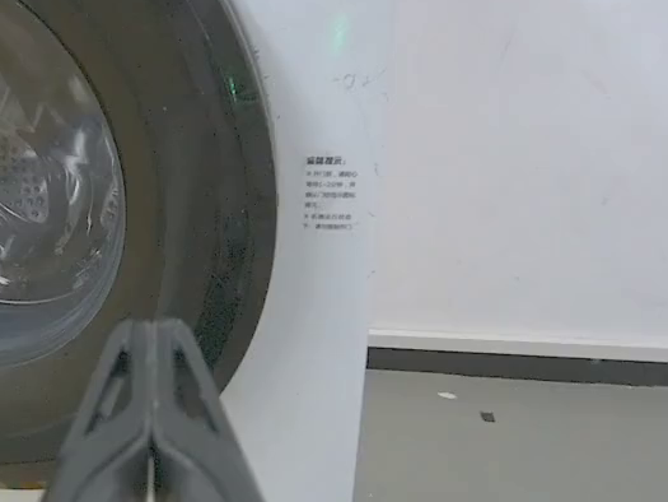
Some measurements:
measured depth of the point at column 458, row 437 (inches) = 35.7
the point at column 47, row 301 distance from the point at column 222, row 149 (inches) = 8.9
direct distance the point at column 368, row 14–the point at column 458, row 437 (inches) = 27.0
